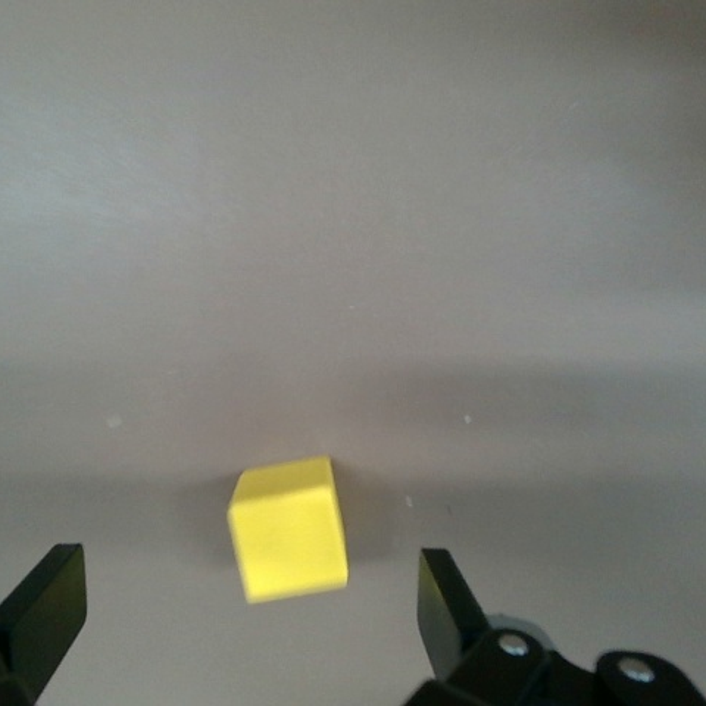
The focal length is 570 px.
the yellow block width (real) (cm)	5
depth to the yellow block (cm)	27
